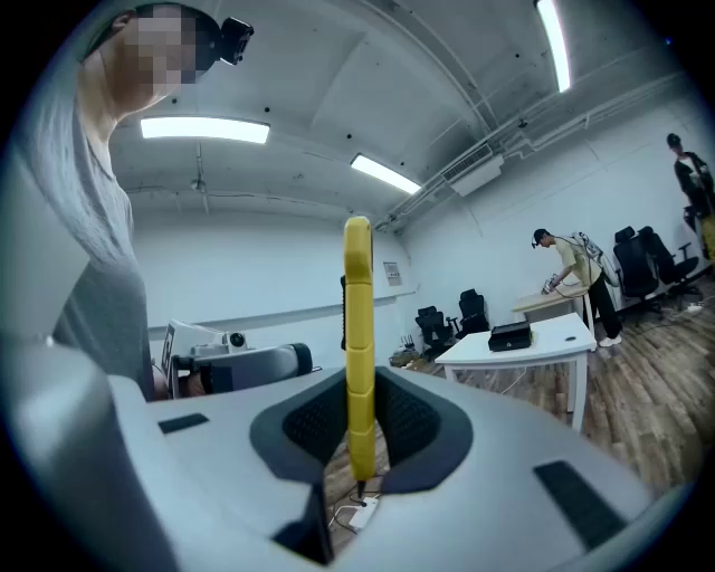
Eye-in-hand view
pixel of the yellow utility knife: (359, 335)
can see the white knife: False
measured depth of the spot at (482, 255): 8.4ft
